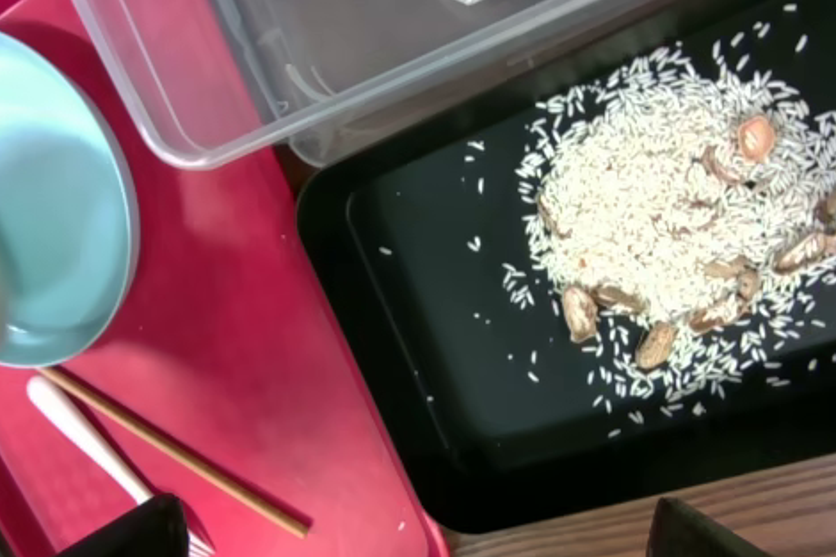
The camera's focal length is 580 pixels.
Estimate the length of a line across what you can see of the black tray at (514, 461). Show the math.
True size ≈ 19.5 cm
Opposite edges: (616, 32), (720, 476)
Size in pixels = √((720 − 616)² + (476 − 32)²) = 456 px
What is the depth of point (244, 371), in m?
0.326
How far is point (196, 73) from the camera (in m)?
0.225
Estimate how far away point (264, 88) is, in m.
0.270
